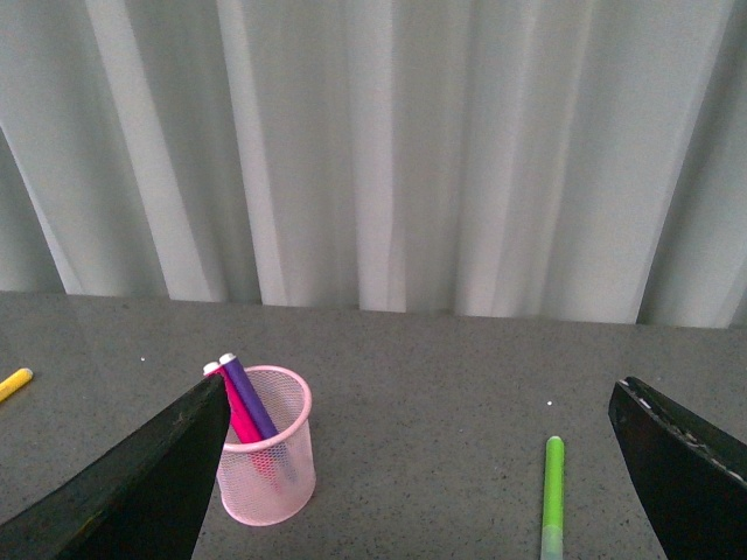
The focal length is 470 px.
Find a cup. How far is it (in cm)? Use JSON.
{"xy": [271, 468], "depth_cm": 33.9}
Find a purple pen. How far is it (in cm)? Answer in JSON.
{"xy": [251, 396], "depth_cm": 36.7}
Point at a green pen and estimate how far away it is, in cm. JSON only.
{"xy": [551, 496], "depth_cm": 37.9}
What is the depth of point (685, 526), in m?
0.078
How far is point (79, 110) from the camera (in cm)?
57.6
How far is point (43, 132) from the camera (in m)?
0.565
